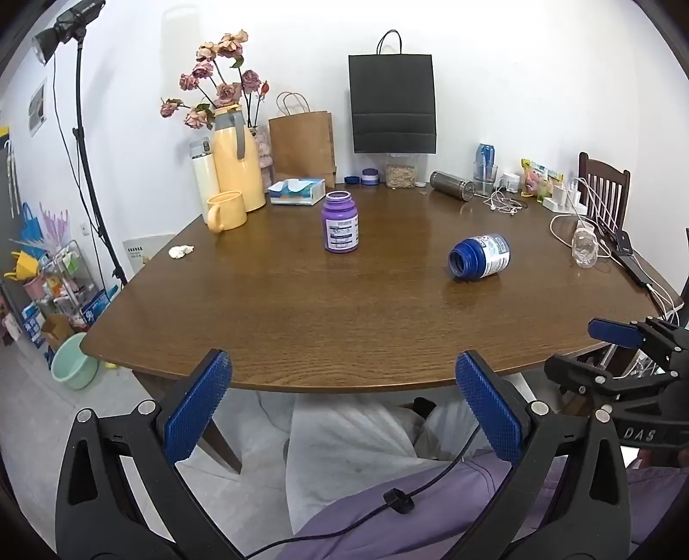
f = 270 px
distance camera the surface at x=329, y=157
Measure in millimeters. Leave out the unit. 801
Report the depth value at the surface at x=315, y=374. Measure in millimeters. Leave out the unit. 258
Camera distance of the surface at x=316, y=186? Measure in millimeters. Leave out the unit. 687
